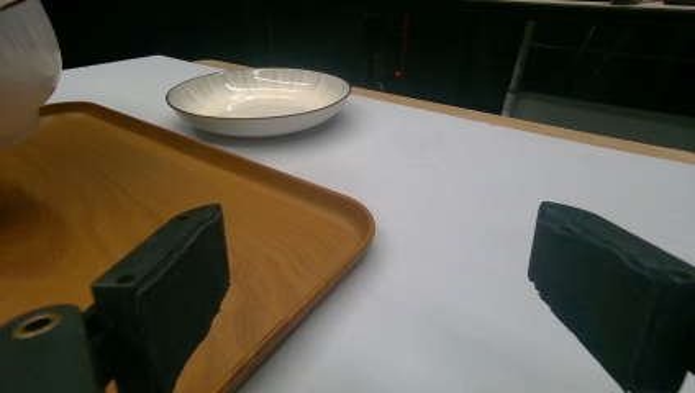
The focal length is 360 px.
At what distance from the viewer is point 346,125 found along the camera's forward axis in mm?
354

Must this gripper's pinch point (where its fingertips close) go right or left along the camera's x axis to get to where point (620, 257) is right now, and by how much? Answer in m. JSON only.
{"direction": "right", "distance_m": 0.043}

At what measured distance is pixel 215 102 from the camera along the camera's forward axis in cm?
38.0

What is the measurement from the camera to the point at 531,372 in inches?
5.52

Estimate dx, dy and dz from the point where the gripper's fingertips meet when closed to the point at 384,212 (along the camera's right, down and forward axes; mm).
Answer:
(15, 4, 119)

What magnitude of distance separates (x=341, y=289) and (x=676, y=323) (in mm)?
131

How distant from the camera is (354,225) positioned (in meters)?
0.208

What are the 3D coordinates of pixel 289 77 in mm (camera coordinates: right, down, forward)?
(-69, -142, 428)

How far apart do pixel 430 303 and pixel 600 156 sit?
0.249 meters

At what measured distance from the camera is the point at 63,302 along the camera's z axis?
0.158m

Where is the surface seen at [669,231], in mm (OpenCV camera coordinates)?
(201, 22, 221)

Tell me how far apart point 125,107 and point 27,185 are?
0.169m

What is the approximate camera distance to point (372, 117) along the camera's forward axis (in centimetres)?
37.8

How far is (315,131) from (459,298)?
0.216 m

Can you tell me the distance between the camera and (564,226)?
0.080 meters

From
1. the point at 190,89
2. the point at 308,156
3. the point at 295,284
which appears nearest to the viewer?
the point at 295,284

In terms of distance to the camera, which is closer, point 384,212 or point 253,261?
point 253,261

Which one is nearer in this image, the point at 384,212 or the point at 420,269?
the point at 420,269

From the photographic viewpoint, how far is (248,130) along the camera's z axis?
0.959 ft

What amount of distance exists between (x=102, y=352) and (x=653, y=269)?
3.60 inches

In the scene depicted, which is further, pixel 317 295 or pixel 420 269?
pixel 420 269

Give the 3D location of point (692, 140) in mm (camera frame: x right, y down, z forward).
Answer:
(1047, -170, 1074)

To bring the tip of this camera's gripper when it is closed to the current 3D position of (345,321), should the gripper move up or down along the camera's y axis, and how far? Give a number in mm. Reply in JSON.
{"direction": "down", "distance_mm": 49}

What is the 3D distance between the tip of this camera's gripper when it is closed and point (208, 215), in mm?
50

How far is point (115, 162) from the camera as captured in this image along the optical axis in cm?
27.0

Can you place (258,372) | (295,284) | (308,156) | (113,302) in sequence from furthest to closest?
(308,156) → (295,284) → (258,372) → (113,302)
